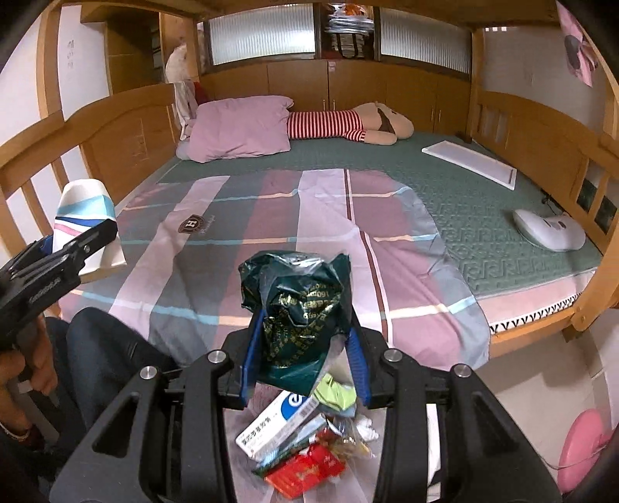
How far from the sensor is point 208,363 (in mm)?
71

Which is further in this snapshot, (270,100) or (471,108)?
(471,108)

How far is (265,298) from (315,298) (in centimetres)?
2.2

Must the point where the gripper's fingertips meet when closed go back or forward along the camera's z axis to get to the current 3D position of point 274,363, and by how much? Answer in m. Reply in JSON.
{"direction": "back", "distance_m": 0.028}

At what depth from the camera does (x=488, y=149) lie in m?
1.151

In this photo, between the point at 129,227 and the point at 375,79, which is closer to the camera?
the point at 129,227

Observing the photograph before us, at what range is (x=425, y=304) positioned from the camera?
1.199 ft

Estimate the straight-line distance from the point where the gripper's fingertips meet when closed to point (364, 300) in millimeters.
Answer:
280

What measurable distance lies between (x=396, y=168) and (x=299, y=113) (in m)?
0.647

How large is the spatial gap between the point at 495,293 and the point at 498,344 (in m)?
0.104

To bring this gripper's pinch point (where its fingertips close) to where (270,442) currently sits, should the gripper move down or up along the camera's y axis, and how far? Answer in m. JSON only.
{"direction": "down", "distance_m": 0.230}

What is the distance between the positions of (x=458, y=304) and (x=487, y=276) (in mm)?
136

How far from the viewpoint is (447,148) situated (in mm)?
1062

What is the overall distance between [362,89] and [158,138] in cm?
124.8

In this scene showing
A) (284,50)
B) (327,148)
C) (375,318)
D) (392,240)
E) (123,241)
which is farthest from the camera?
(284,50)

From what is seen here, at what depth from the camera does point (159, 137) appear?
0.930 m

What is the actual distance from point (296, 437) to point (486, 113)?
1923mm

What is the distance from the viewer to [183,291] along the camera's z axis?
0.412 metres

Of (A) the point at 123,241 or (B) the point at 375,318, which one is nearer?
(B) the point at 375,318

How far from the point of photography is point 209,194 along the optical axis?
0.726 m

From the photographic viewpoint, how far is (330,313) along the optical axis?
0.099 m

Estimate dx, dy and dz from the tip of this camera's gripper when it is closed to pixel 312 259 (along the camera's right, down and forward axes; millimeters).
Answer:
(1, -32, -15)

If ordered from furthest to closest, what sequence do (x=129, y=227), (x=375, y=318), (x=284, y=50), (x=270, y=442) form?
(x=284, y=50) → (x=129, y=227) → (x=375, y=318) → (x=270, y=442)

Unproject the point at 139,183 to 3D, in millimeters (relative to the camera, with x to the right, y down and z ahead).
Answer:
(-741, -296, 830)

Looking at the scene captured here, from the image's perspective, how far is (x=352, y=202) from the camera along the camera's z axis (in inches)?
24.78

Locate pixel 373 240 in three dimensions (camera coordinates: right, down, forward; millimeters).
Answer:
(137, -21, 477)

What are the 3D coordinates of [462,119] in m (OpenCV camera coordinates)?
(1.163, -0.978, 1.287)
